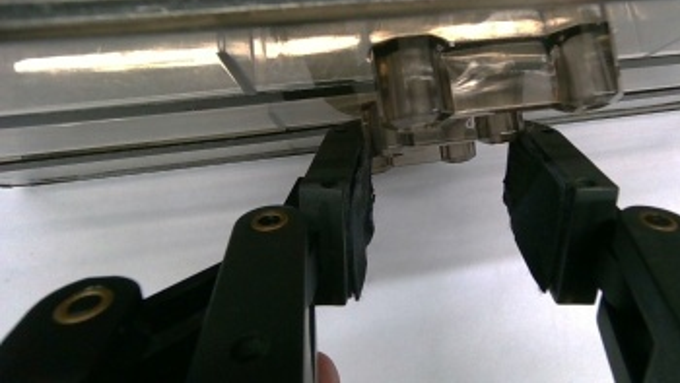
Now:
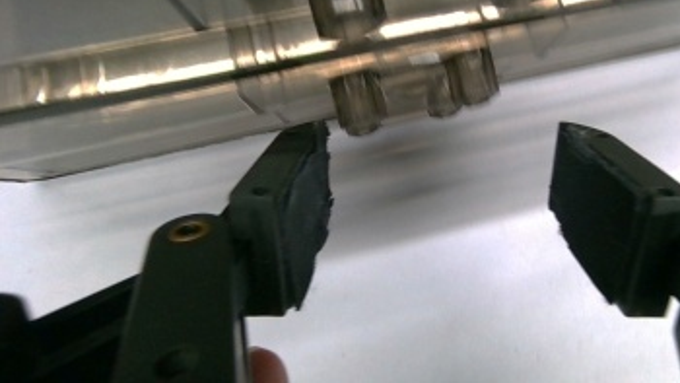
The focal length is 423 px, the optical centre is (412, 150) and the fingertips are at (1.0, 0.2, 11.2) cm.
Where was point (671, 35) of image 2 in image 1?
[676, 100]
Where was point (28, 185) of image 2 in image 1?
[12, 190]
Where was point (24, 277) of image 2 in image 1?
[2, 286]
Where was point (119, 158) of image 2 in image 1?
[118, 169]
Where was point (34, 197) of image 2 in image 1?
[17, 202]
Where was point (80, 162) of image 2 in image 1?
[76, 170]
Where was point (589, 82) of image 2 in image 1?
[592, 133]
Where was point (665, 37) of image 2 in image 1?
[670, 102]
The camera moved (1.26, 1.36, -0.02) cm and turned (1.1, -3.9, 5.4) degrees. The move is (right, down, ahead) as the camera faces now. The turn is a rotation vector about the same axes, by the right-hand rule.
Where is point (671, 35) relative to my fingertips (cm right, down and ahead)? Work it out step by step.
Match in image 1: (676, 100)
Lens distortion: small
With the camera's turn undone = (676, 100) rotated by (-1.1, 3.9, -5.4) degrees = (711, 79)
Disparity in y = 79 - 35 = 44 px
Pixels from centre = 79 - 150 = -71 px
Depth = (focal length * move down - pixels from centre * move ahead) / disparity = (423 * 1.36 - (-71) * (-0.02)) / 44 = (575.28 - 1.42) / 44 = 573.86 / 44 = 13.0 cm
Right of the camera = (x - centre x) * depth / focal length = (671 - 412) * 13.0 / 423 = 8.0 cm
Down from the camera = (y - centre y) * depth / focal length = (35 - 150) * 13.0 / 423 = -3.5 cm
Offset = (right, down, depth) - fingertips = (8.0, -3.5, 13.0) - (1.0, 0.2, 11.2) = (7.0, -3.7, 1.8) cm
Between the fingers? no
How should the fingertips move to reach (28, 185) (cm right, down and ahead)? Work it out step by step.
Match in image 1: (12, 190)
Lens distortion: small
With the camera's turn undone = (12, 190) rotated by (-1.1, 3.9, -5.4) degrees = (68, 230)
Disparity in y = 230 - 185 = 45 px
Pixels from centre = 230 - 150 = 80 px
Depth = (focal length * move down - pixels from centre * move ahead) / disparity = (423 * 1.36 - 80 * (-0.02)) / 45 = (575.28 - (-1.6)) / 45 = 576.88 / 45 = 12.8 cm
Right of the camera = (x - centre x) * depth / focal length = (28 - 412) * 12.8 / 423 = -11.6 cm
Down from the camera = (y - centre y) * depth / focal length = (185 - 150) * 12.8 / 423 = 1.1 cm
Offset = (right, down, depth) - fingertips = (-11.6, 1.1, 12.8) - (1.0, 0.2, 11.2) = (-12.6, 0.9, 1.6) cm
Between the fingers? no
